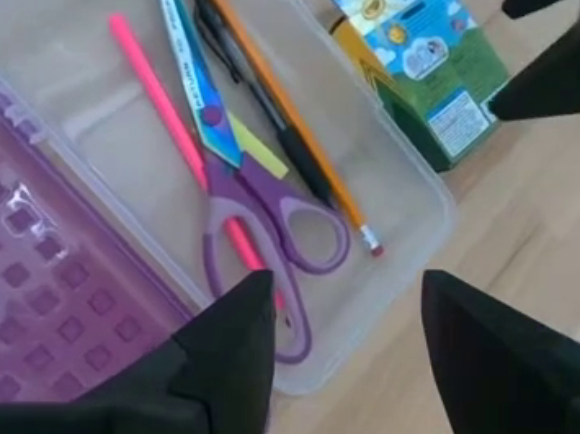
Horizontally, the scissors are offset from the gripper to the left.
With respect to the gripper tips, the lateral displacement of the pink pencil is 9.6 centimetres left.
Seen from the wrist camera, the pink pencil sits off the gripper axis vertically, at 4.6 centimetres up.
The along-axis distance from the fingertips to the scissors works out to 14.2 centimetres.
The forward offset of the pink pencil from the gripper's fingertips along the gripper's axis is 16.7 centimetres.
